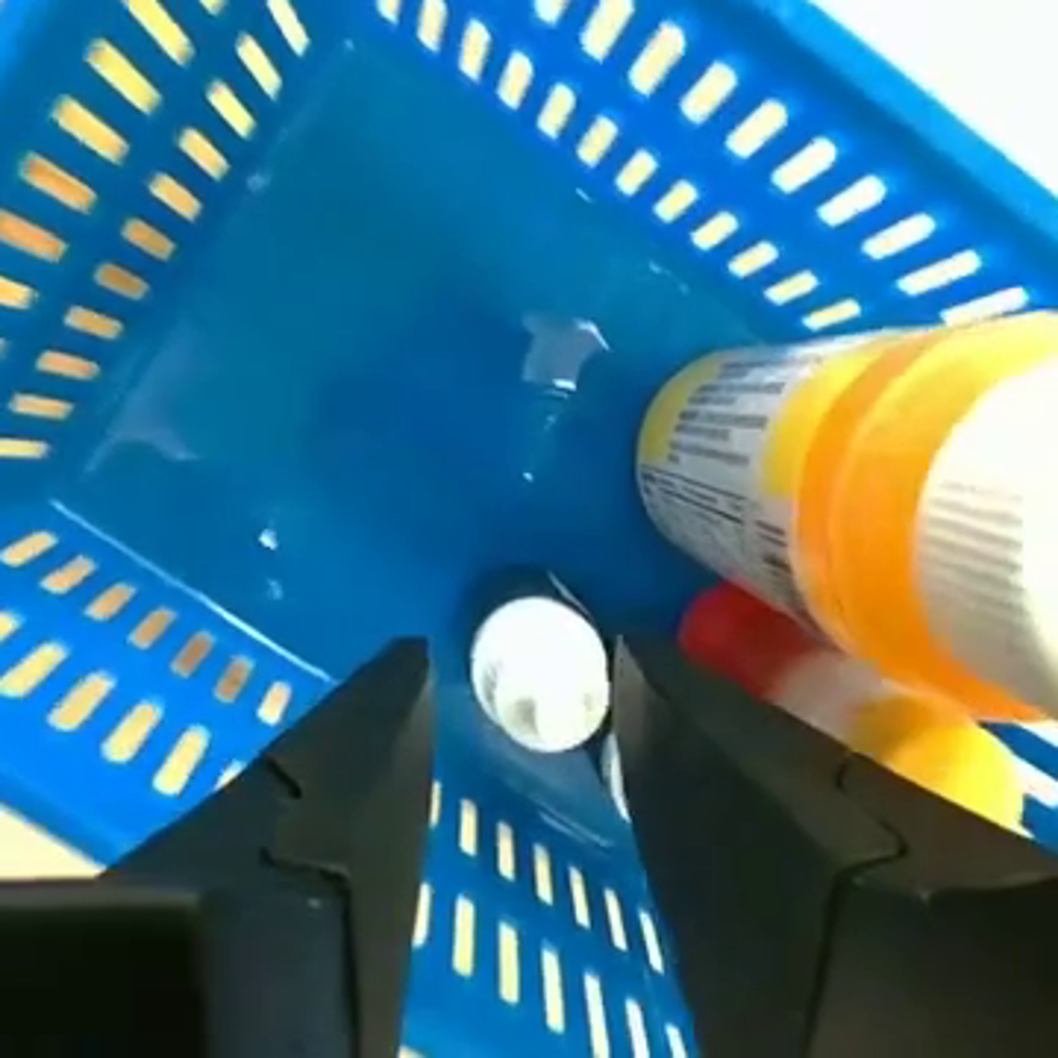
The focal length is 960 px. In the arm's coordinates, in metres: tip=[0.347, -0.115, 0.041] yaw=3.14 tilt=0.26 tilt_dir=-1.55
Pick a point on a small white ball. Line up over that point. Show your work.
Small white ball: at (539, 674)
Spot straight below the gripper: (537, 667)
Offset right in the picture ≈ 0.001 m
Offset up in the picture ≈ -0.001 m
Picture right, in the arm's axes = (cos(yaw), sin(yaw)) = (cos(3.14), sin(3.14)) = (-1.000, 0.002)
Picture up, in the arm's axes = (-sin(yaw), cos(yaw)) = (-0.002, -1.000)
Move = offset right × picture right + offset up × picture up = 0.001 × (-1.000, 0.002) + (-0.001) × (-0.002, -1.000) = (-0.001, 0.001) m
Goal = tip + move = (0.347, -0.115) + (-0.001, 0.001) = (0.346, -0.114) m
Length of the move = √((-0.001)² + 0.001²) = 0.001 m
Already lined up (within 0.02 m)? 0.001 < 0.02, so yes
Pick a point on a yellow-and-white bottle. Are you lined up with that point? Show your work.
Yellow-and-white bottle: at (900, 545)
Spot straight below the gripper: (537, 667)
Offset right in the picture ≈ 0.027 m
Offset up in the picture ≈ 0.020 m
Picture right, in the arm's axes = (cos(yaw), sin(yaw)) = (cos(3.14), sin(3.14)) = (-1.000, 0.002)
Picture up, in the arm's axes = (-sin(yaw), cos(yaw)) = (-0.002, -1.000)
Move = offset right × picture right + offset up × picture up = 0.027 × (-1.000, 0.002) + 0.020 × (-0.002, -1.000) = (-0.027, -0.020) m
Goal = tip + move = (0.347, -0.115) + (-0.027, -0.020) = (0.320, -0.135) m
Length of the move = √((-0.027)² + (-0.020)²) = 0.034 m
Lined up (within 0.02 m)? 0.034 ≥ 0.02, so no
